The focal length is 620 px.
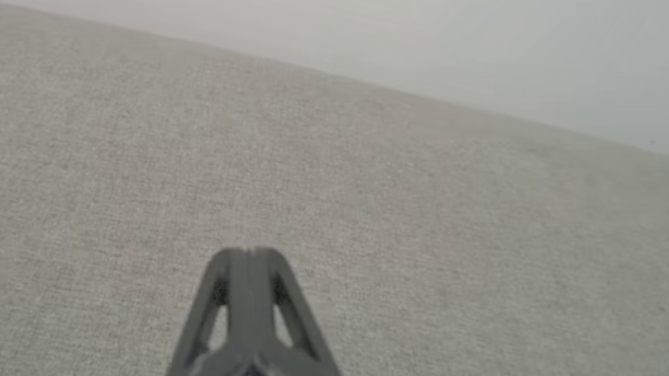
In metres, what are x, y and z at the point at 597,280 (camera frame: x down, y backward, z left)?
(0.048, -0.351, -0.137)

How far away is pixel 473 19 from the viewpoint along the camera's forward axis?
712 mm

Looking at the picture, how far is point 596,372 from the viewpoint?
0.295 m

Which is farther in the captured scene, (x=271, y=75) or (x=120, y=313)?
(x=271, y=75)

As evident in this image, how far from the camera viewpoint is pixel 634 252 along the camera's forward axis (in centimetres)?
38.7

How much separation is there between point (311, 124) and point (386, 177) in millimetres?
67

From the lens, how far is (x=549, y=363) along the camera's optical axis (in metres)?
0.291

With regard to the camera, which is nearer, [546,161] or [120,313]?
[120,313]

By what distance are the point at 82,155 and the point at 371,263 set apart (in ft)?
0.524

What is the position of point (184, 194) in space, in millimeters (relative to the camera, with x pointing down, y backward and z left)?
(3, -312, 76)

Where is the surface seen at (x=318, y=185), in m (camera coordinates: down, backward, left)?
(-0.002, -0.350, 0.010)

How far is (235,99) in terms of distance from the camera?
0.421 metres

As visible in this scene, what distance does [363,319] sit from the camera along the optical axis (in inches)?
10.93

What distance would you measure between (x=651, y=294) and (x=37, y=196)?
0.320 meters

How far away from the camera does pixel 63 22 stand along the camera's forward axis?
49.0 centimetres

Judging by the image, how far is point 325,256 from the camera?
303 mm

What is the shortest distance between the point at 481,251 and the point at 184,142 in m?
0.173

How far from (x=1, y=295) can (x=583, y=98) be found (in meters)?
0.711

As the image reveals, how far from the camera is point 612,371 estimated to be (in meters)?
0.300

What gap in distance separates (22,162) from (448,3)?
521mm

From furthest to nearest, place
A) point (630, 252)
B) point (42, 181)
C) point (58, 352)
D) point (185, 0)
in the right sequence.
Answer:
point (185, 0) → point (630, 252) → point (42, 181) → point (58, 352)

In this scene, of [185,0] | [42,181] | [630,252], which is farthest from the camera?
[185,0]
